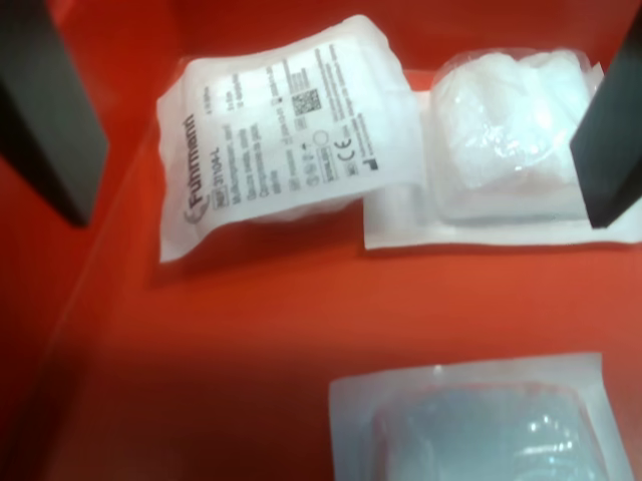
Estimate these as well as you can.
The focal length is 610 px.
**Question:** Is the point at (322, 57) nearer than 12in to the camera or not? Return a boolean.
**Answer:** true

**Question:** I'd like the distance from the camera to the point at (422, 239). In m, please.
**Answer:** 0.188

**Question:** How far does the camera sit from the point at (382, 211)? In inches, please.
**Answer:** 7.6

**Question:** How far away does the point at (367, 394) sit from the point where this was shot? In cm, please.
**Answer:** 15.3

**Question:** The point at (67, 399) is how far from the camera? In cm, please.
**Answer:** 16.9

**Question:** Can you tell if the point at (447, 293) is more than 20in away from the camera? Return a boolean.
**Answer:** false

